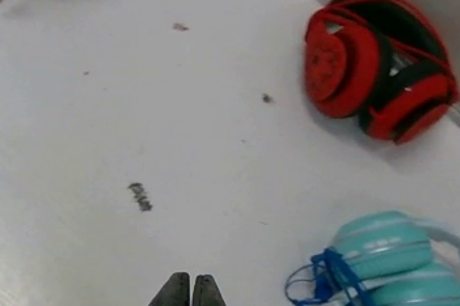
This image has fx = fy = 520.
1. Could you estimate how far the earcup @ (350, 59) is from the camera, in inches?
Around 18.2 inches.
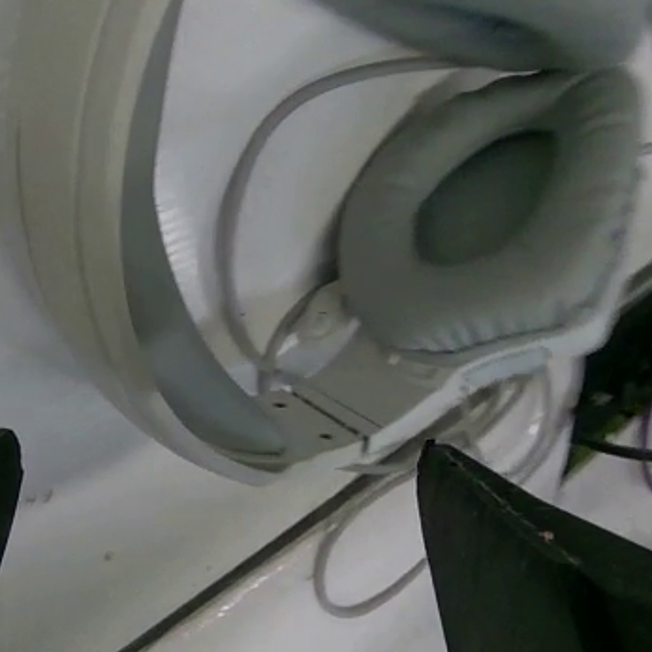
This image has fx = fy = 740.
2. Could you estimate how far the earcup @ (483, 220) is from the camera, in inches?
Around 9.3 inches.
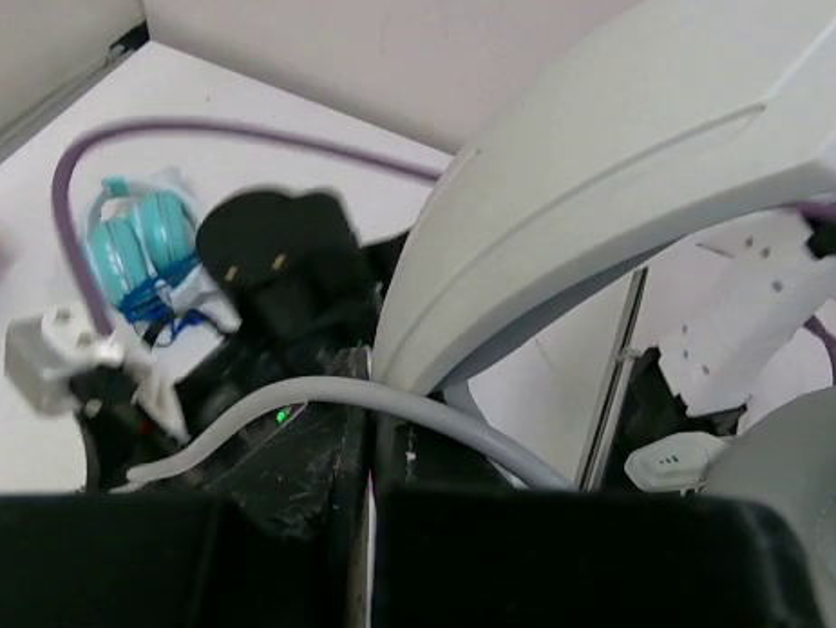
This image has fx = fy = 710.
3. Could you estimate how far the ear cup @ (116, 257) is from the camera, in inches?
Around 25.3 inches.
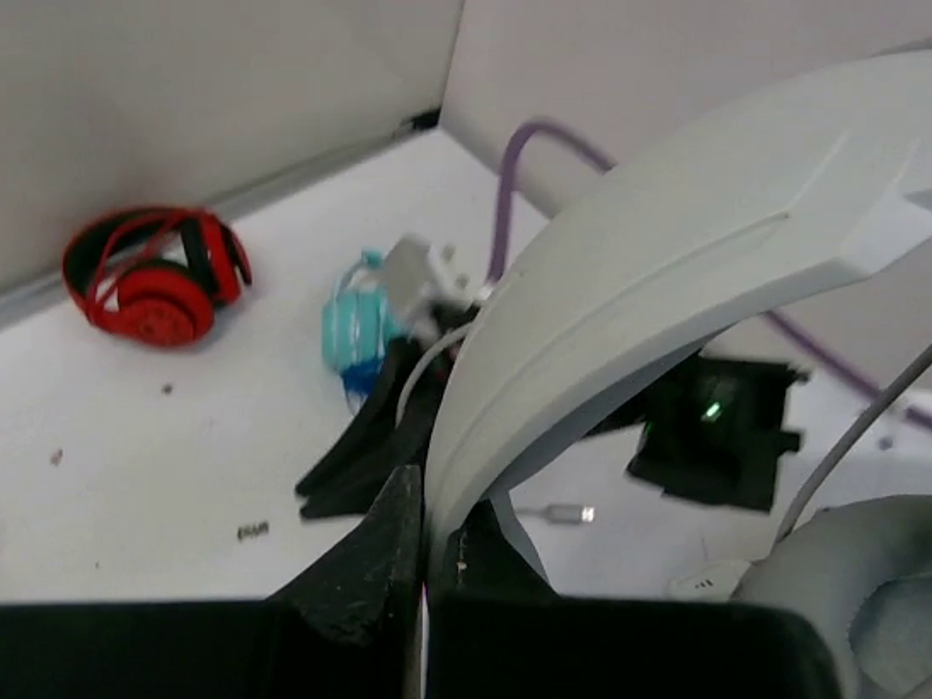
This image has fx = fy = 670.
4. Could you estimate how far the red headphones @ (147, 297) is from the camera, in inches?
Around 23.8 inches.
